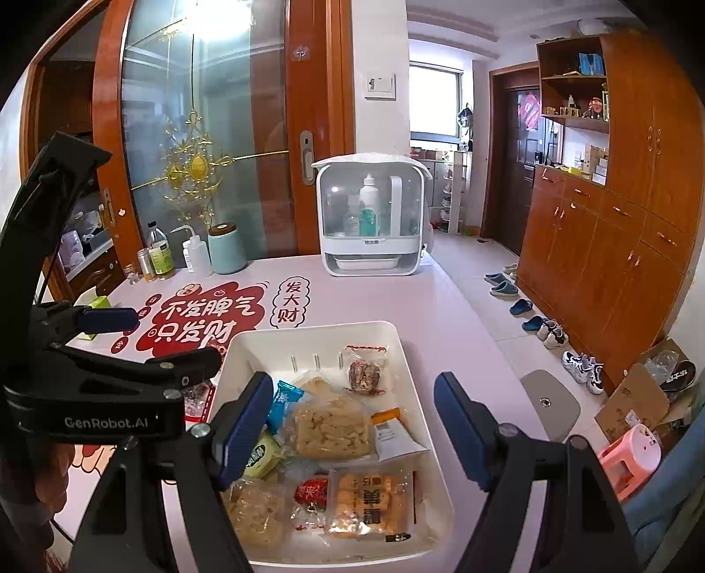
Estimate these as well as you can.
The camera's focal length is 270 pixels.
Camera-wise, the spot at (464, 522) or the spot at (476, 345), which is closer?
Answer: spot at (464, 522)
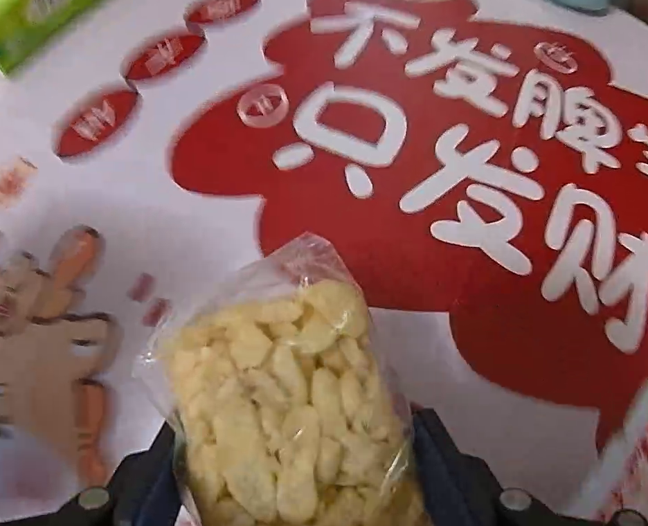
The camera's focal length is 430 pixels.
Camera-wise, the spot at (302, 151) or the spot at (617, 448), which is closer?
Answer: spot at (617, 448)
